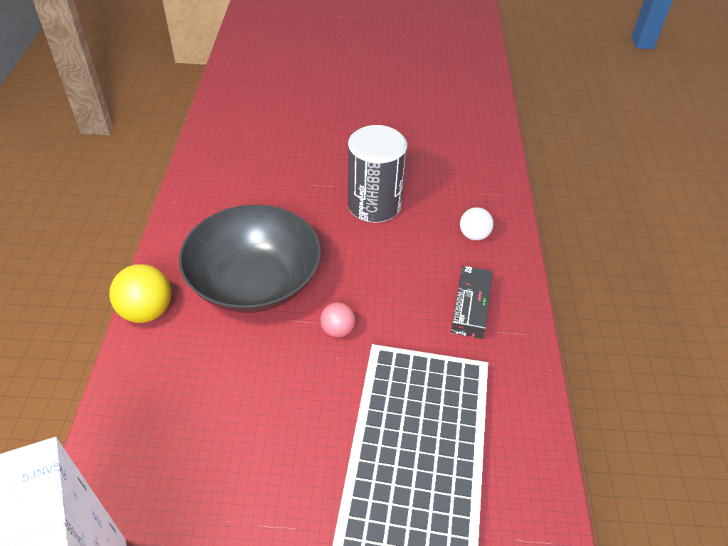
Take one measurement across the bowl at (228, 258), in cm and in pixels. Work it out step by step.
True span ~ 16.4 cm
Edges: (178, 258), (319, 258)
Span in pixels = 319 - 178 = 141 px
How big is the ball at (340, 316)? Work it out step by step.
True span ~ 3.8 cm
Edges: (325, 332), (349, 307)
Span in pixels = sqrt((349 - 325)**2 + (332 - 307)**2) = 35 px
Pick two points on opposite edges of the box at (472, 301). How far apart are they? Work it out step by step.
True span ~ 3.6 cm
Edges: (456, 299), (487, 304)
Span in pixels = sqrt((487 - 456)**2 + (304 - 299)**2) = 31 px
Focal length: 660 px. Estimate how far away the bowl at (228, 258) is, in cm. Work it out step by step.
Distance = focal length * true span / span in pixels = 660 * 16.4 / 141 = 76.8 cm
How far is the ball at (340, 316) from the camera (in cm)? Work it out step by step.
Distance = focal length * true span / span in pixels = 660 * 3.8 / 35 = 71.7 cm
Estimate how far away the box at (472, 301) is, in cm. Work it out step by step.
Distance = focal length * true span / span in pixels = 660 * 3.6 / 31 = 76.6 cm
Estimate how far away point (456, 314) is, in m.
0.76
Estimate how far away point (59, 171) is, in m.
1.88
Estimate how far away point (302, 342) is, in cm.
75.9
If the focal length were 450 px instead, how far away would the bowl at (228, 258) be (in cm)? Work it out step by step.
Distance = focal length * true span / span in pixels = 450 * 16.4 / 141 = 52.3 cm
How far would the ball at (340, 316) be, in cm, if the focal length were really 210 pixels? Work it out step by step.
Distance = focal length * true span / span in pixels = 210 * 3.8 / 35 = 22.8 cm
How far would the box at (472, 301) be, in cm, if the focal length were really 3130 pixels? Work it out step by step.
Distance = focal length * true span / span in pixels = 3130 * 3.6 / 31 = 363.5 cm
